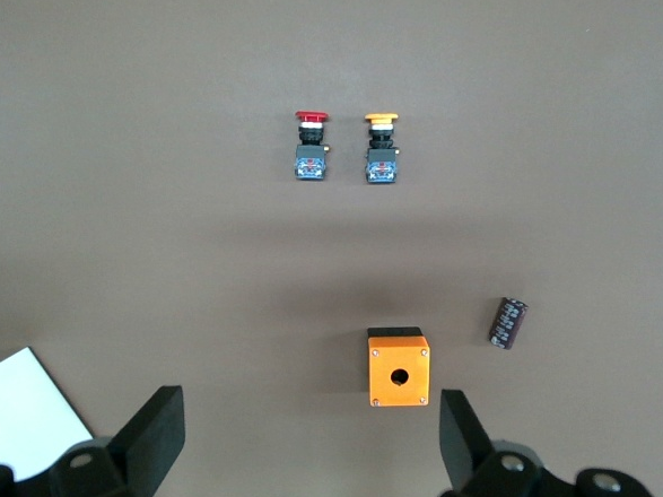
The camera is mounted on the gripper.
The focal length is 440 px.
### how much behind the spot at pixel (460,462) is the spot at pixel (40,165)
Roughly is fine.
Around 424mm.

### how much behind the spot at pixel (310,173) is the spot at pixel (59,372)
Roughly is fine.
Around 91mm.

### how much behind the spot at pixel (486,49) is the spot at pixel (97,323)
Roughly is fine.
Around 86mm.

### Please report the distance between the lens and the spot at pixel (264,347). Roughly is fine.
Around 594mm.

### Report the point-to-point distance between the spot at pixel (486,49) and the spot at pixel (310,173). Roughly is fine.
Around 256mm.

